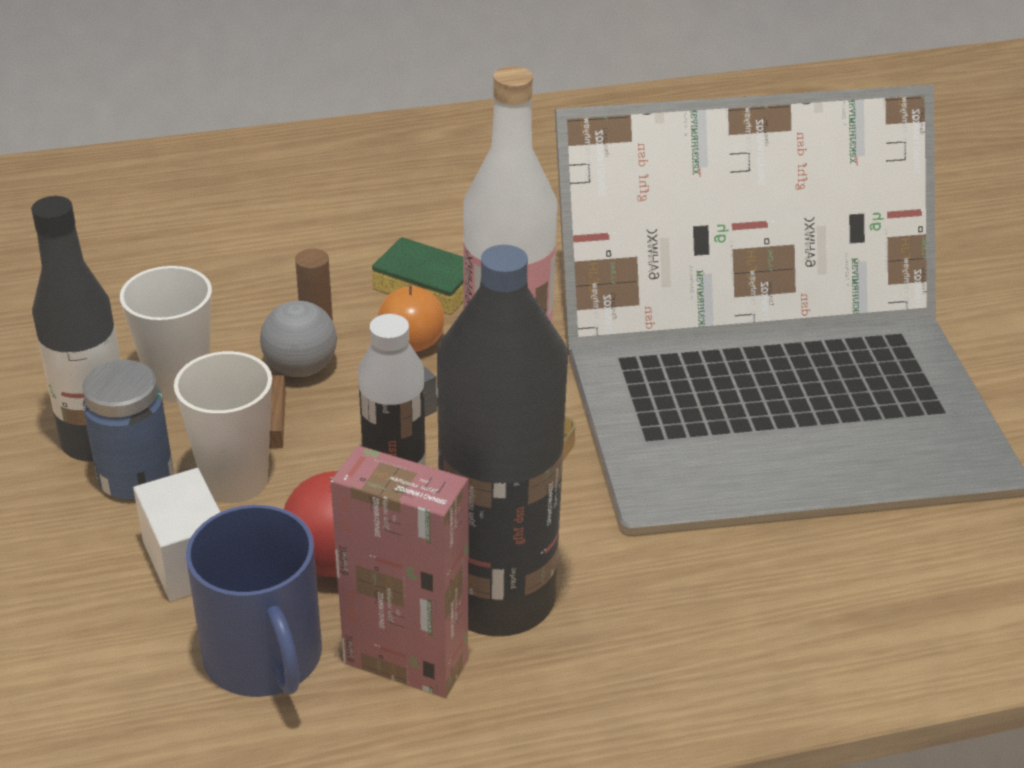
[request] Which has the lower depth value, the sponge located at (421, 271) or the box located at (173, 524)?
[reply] box
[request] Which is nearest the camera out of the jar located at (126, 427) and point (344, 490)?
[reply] point (344, 490)
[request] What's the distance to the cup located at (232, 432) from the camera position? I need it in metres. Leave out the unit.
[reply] 1.24
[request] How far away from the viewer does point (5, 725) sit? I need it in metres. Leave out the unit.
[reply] 1.12
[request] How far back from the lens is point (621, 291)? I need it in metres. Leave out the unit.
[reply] 1.44
